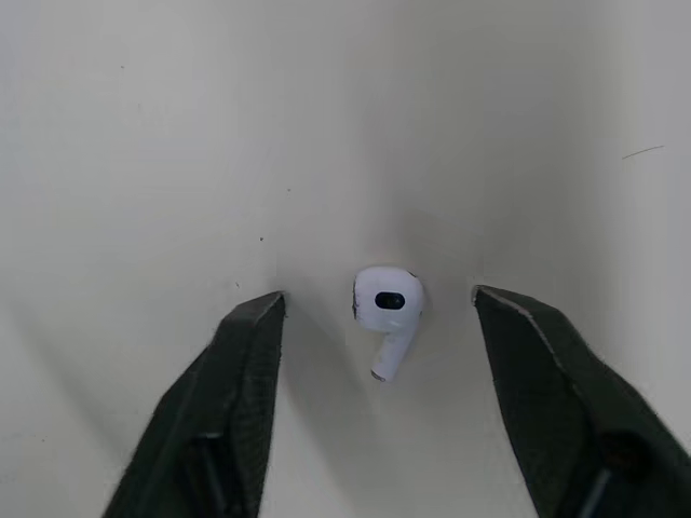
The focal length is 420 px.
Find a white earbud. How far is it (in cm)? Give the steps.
Location: (387, 291)
Endpoints: (361, 323), (417, 323)
Size in the image = 417 - 361 = 56 px
True size ≈ 1.3 cm
Distance from the camera = focal length * true size / size in the image = 420 * 1.3 / 56 = 9.8 cm
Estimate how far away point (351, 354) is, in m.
0.107
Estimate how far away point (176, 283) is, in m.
0.104
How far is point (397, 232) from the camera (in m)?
0.098
